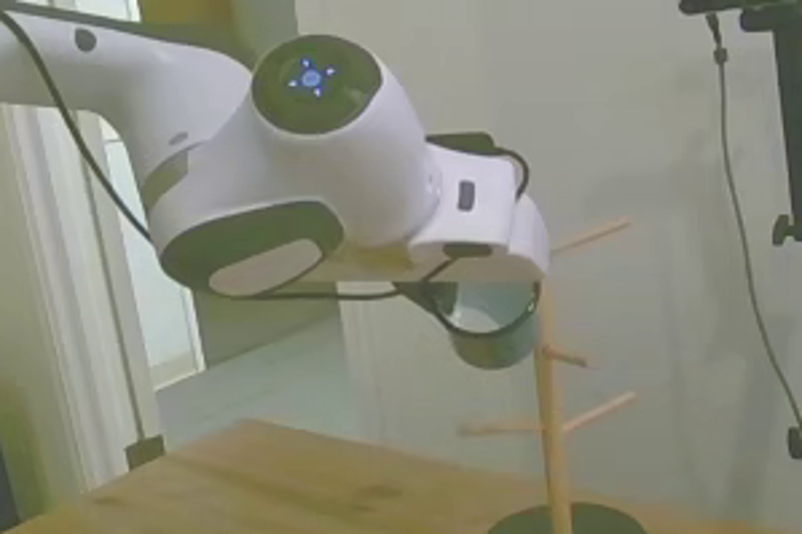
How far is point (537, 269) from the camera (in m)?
0.736
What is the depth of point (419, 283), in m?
0.810
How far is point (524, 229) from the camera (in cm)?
71.1
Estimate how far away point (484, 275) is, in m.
0.762
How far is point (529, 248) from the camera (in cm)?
71.3
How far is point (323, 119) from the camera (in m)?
0.561
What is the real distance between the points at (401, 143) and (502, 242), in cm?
11.7
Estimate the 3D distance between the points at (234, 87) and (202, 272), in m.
0.120
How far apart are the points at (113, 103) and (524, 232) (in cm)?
27.7
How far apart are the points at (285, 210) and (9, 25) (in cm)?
17.6
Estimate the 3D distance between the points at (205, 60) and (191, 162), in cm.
8.0
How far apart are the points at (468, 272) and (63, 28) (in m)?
0.320
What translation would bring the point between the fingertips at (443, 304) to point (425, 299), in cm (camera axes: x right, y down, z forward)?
-1.7, -0.4, -4.0
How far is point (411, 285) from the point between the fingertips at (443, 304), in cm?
7.2
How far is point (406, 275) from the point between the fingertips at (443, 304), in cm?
11.0
